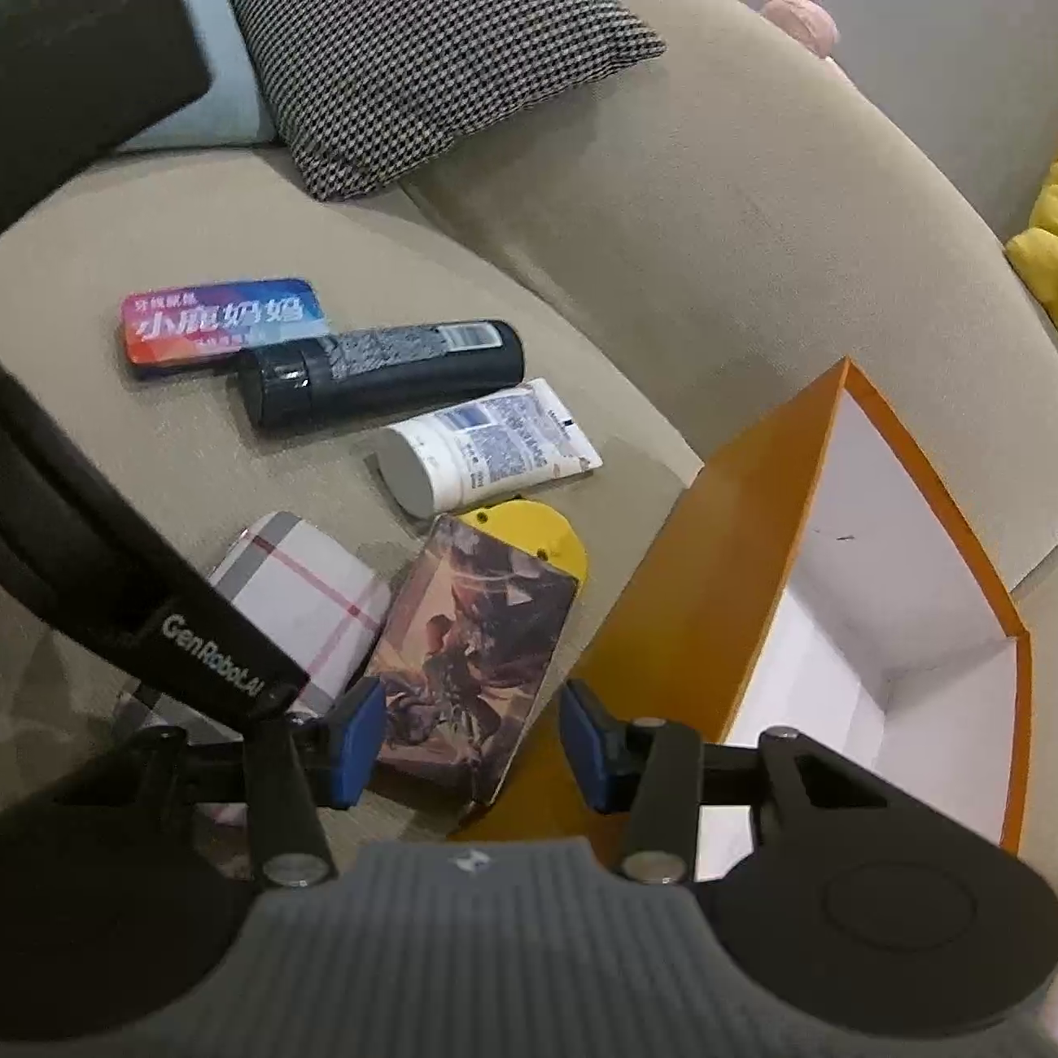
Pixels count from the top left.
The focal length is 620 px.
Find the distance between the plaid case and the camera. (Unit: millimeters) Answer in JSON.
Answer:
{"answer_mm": 195}
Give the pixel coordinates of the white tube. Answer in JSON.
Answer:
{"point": [487, 456]}
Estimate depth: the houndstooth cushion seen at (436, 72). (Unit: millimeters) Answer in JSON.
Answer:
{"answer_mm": 303}
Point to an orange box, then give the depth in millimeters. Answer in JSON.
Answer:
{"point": [885, 620], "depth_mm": 328}
